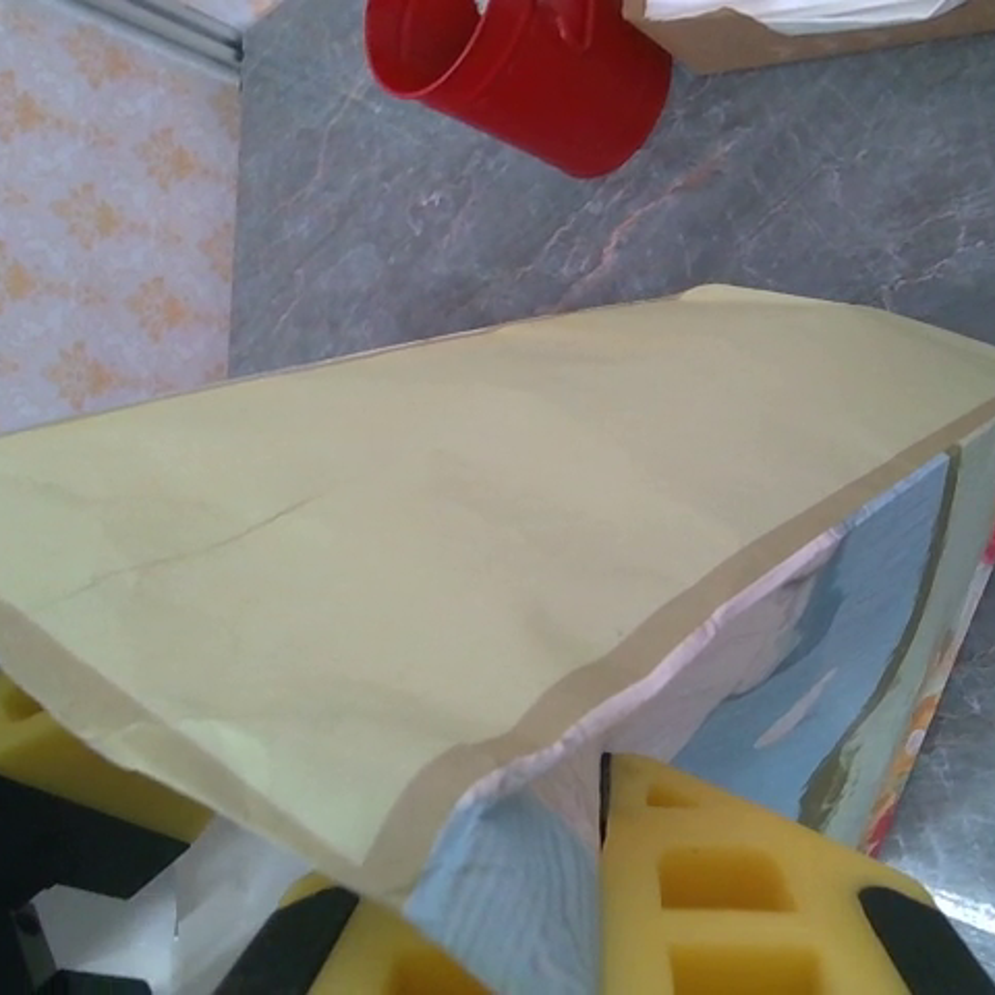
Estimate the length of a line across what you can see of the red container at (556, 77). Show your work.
Real size ≈ 13.5 cm
Edges: (386, 89), (666, 89)
Size in the image = 666 - 386 = 280 px
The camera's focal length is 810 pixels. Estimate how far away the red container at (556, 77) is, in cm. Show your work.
Distance = focal length * real size / size in the image = 810 * 13.5 / 280 = 39.1 cm
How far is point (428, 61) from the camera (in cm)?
39.4
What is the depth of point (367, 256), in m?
0.580
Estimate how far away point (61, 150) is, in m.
0.693
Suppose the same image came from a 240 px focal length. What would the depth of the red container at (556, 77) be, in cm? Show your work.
Distance = focal length * real size / size in the image = 240 * 13.5 / 280 = 11.6 cm
